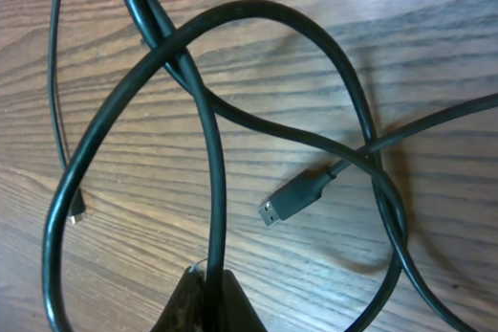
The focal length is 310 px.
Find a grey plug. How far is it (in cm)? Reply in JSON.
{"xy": [289, 203], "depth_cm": 15.9}
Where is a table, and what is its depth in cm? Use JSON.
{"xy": [448, 57], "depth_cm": 11.7}
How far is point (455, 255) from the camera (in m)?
0.135
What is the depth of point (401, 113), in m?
0.130
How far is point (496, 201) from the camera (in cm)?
12.2
